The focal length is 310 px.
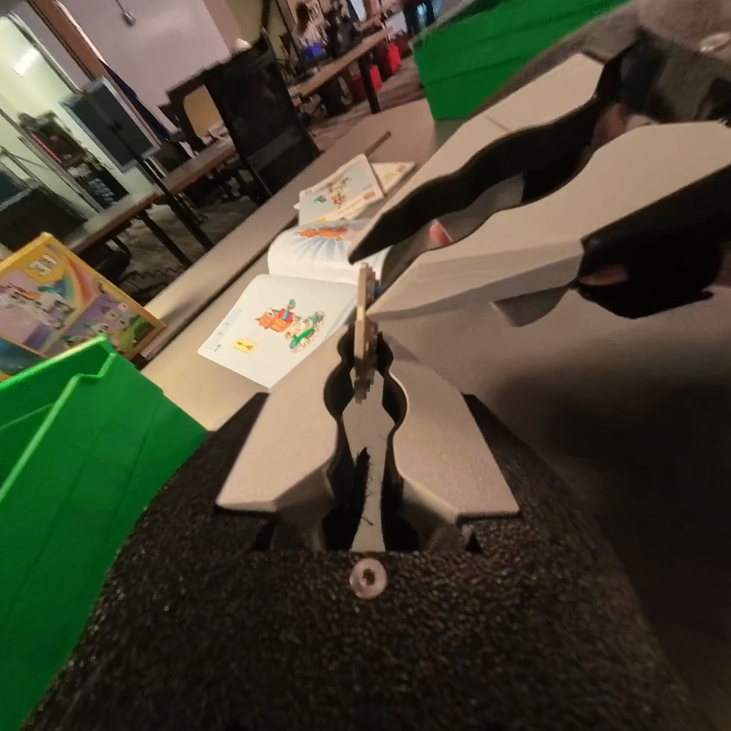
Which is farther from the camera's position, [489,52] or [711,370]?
[489,52]

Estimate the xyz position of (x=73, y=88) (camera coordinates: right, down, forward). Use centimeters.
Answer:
(-394.4, -373.8, 413.9)

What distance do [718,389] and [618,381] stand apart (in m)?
0.036

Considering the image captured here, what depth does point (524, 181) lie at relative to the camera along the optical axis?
12.2 cm

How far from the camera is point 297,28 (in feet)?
13.635

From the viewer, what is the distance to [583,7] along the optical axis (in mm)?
295

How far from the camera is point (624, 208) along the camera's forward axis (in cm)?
7.6

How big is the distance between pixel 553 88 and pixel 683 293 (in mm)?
82

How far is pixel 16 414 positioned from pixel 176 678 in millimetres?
285

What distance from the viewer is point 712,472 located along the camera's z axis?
4.83 inches

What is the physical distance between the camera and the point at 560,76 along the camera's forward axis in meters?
0.104

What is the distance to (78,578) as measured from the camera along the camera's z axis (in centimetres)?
13.8

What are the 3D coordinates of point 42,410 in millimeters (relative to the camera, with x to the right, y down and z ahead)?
(-230, 32, 218)

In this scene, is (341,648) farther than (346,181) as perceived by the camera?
No

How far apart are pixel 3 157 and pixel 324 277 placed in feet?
21.350

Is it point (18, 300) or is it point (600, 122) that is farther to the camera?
point (18, 300)

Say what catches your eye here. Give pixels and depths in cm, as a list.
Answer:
- grey table (593,395): 15.7 cm
- thin tan studded disc (361,300): 11.3 cm

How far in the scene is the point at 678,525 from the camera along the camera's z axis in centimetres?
11.7
